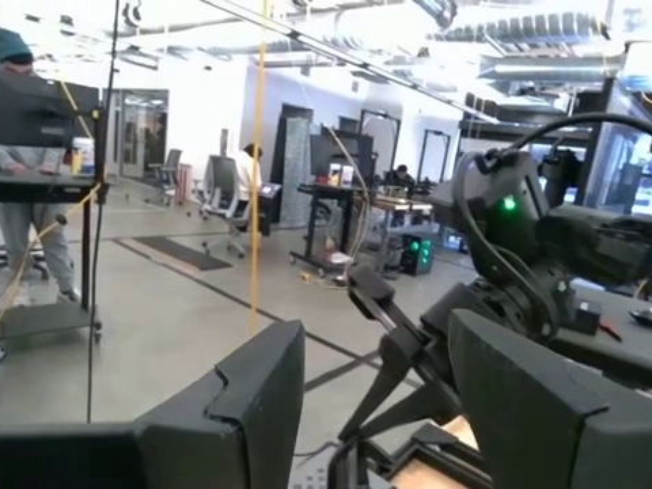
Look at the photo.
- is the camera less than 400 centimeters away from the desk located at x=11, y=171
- Yes
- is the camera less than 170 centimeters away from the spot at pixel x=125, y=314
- No
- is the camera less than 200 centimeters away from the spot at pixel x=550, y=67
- No
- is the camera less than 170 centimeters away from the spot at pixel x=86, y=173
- No
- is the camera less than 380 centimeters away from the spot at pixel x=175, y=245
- No
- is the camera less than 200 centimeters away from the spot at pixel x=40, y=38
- No
